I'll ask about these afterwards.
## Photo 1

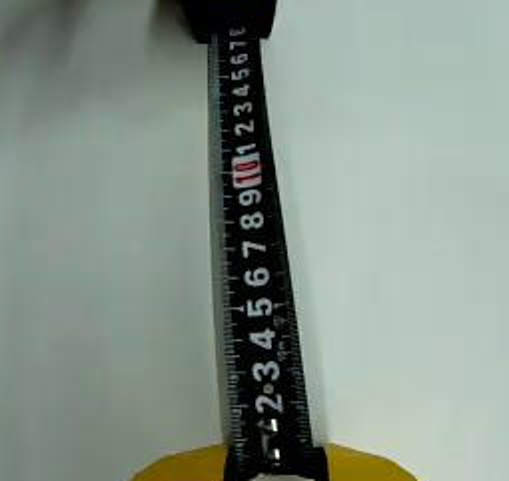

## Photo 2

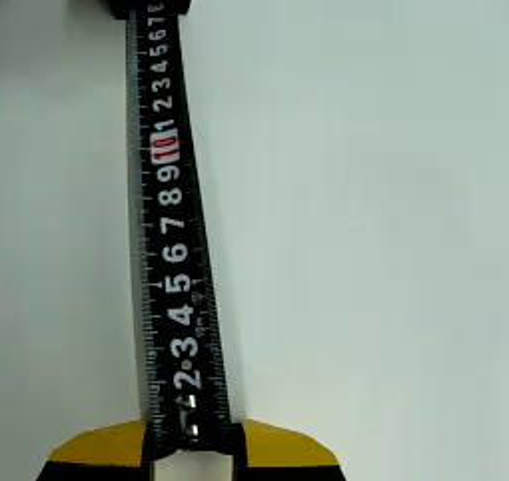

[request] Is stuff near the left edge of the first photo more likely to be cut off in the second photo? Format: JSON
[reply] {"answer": "yes"}
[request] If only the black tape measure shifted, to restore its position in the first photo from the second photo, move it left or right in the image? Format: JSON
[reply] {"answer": "right"}
